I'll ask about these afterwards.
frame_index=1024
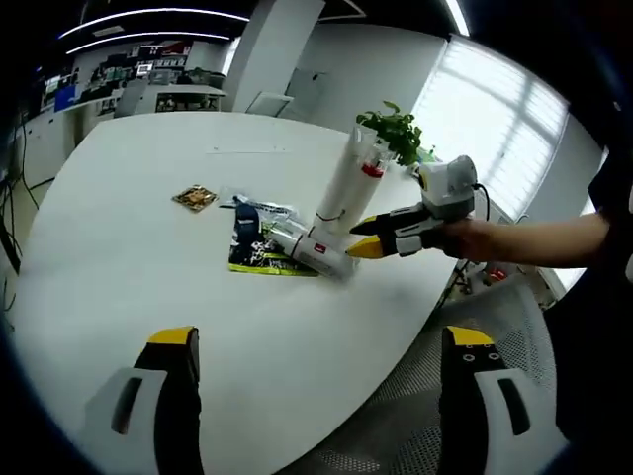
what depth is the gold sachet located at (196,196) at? Somewhere near 0.307 metres.
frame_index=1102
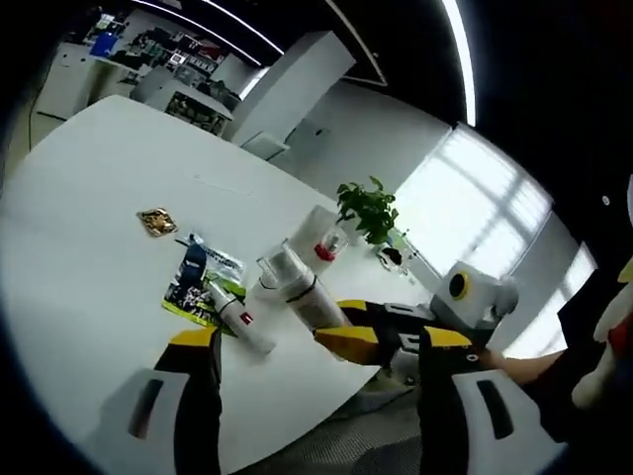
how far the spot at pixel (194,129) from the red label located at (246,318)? About 0.958 metres.
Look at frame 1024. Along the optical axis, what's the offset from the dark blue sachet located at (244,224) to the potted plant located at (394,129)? 0.586 metres behind.
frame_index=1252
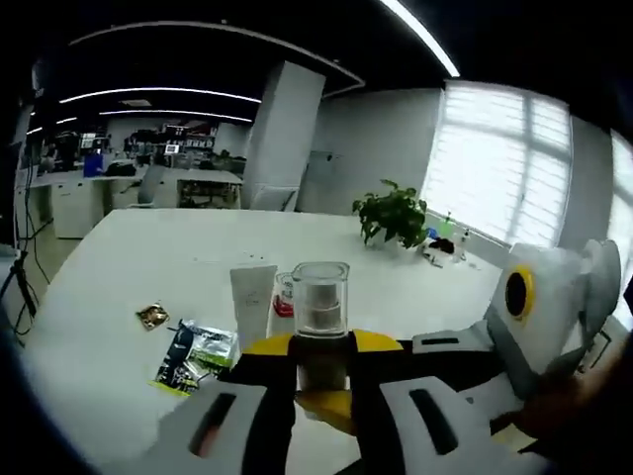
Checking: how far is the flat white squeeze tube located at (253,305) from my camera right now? Looks like 0.252 metres.
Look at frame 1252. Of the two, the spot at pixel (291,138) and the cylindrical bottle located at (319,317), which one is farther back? The spot at pixel (291,138) is the more distant one.
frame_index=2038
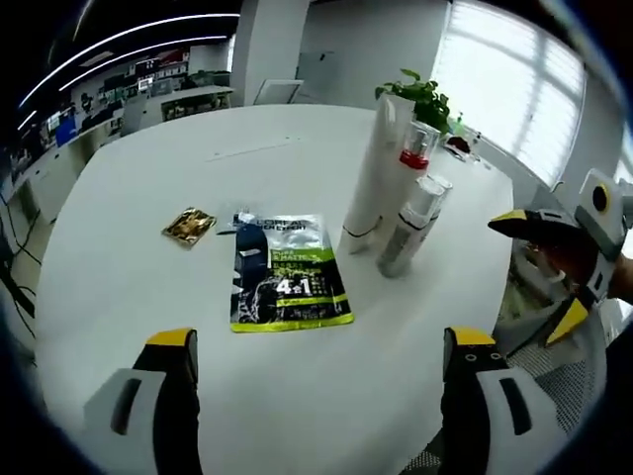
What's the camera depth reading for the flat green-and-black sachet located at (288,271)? It's roughly 0.223 metres from the lens.
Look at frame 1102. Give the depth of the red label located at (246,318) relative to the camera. Around 0.248 metres.
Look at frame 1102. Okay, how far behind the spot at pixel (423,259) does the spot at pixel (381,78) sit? 0.365 metres, approximately.
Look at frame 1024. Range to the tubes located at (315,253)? Somewhere near 0.268 metres.
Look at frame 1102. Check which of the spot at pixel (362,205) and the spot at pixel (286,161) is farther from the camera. I think the spot at pixel (286,161).
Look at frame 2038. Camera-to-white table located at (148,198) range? The depth is 0.275 metres.
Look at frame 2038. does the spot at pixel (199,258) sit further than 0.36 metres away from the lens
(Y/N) N
